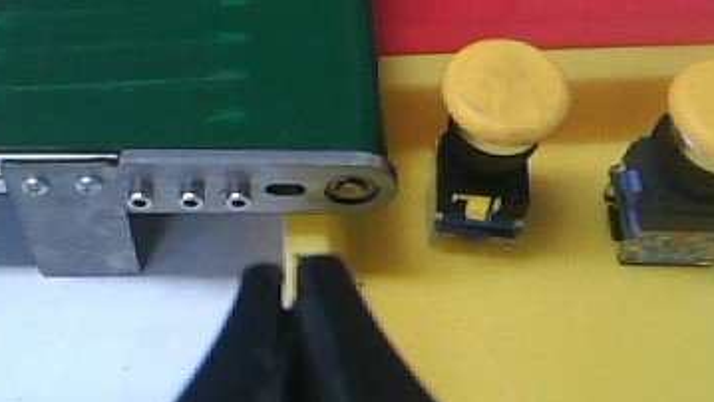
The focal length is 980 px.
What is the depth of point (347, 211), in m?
0.30
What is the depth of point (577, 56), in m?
0.35
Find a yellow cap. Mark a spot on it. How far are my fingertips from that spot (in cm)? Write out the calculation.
Where the fingertips would meet: pixel (311, 339), depth ≈ 11.7 cm
Yellow cap: pixel (506, 94), depth ≈ 28.6 cm
Forward = object depth − fingertip depth = 28.6 − 11.7 = 16.9 cm
Right of the fingertips ≈ 6.1 cm
Down from the fingertips ≈ -2.5 cm
Distance = √(forward² + right² + down²) = √(16.9² + 6.1² + (-2.5)²) = 18.1 cm
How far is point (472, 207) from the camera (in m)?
0.31
